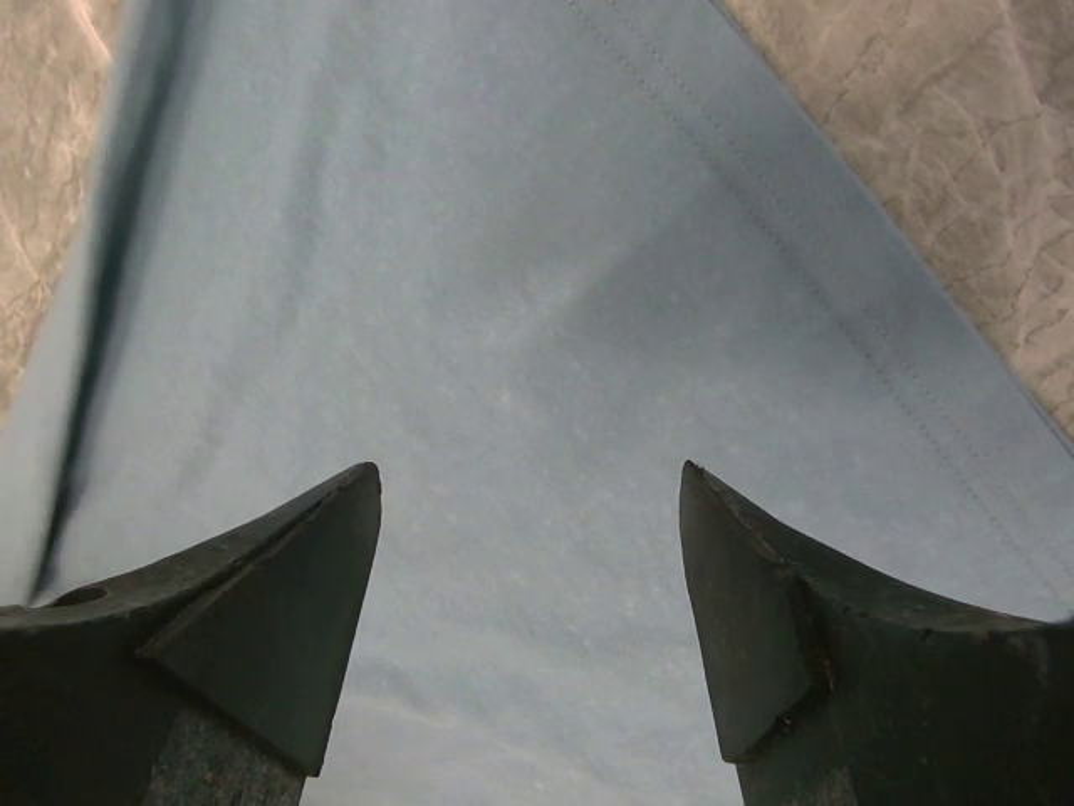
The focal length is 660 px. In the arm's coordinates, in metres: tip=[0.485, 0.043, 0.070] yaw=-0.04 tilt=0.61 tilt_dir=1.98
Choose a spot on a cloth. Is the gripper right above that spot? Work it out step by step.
Cloth: pixel (524, 256)
Where the gripper would land: (586, 406)
Offset right in the image ≈ -0.019 m
Offset up in the image ≈ 0.044 m
Image right, in the arm's axes = (cos(yaw), sin(yaw)) = (cos(-0.04), sin(-0.04)) = (0.999, -0.040)
Image up, in the arm's axes = (-sin(yaw), cos(yaw)) = (0.040, 0.999)
Move = offset right × image right + offset up × image up = -0.019 × (0.999, -0.040) + 0.044 × (0.040, 0.999) = (-0.017, 0.045) m
Goal = tip + move = (0.485, 0.043) + (-0.017, 0.045) = (0.468, 0.088) m
Distance to move = √((-0.017)² + 0.045²) = 0.048 m
Lined up (within 0.02 m)? 0.048 ≥ 0.02, so no
